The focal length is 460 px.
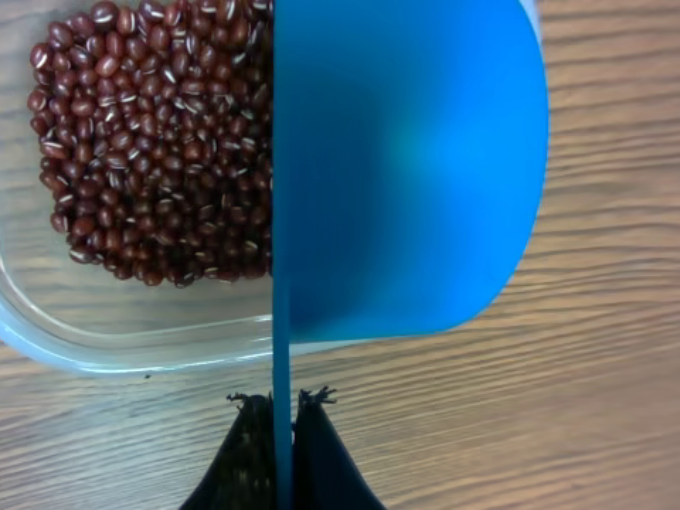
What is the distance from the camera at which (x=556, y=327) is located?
25.8 cm

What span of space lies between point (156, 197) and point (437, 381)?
6.67 inches

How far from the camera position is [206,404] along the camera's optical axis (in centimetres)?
21.1

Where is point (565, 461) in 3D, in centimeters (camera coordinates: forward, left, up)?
(29.2, -13.6, -12.5)

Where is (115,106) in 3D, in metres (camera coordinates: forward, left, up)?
(0.142, 0.073, 0.048)

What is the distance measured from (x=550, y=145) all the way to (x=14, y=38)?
225 mm

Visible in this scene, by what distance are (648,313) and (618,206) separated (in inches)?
2.84

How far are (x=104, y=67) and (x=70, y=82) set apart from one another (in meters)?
0.01

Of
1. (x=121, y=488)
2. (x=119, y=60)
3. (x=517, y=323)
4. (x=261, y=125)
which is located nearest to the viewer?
(x=119, y=60)

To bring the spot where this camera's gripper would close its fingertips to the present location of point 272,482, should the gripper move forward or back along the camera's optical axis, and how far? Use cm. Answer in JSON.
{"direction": "back", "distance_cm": 3.3}

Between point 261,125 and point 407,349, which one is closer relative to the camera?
point 261,125

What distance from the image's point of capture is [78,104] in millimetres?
138

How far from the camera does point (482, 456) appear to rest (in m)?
0.27

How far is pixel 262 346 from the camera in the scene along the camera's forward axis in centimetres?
21.0

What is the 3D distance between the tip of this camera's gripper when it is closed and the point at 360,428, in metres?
0.16

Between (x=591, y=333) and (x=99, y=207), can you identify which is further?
(x=591, y=333)

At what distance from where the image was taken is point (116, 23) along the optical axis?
0.13 meters

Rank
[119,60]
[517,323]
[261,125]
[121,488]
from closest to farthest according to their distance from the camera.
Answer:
[119,60] < [261,125] < [121,488] < [517,323]

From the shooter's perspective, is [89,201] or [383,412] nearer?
[89,201]

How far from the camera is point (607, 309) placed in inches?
10.39

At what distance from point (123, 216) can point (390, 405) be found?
163 mm

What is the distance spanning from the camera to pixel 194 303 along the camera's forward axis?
7.71 inches

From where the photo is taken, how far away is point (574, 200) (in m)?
0.24

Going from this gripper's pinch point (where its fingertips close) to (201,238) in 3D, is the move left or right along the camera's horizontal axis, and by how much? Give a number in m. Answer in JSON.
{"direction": "left", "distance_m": 0.041}

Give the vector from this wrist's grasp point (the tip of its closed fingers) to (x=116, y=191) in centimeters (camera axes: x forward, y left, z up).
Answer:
(5.4, 6.6, 5.6)

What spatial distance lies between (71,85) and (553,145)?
203 mm

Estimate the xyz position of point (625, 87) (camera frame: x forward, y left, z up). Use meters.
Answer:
(0.226, -0.132, 0.078)
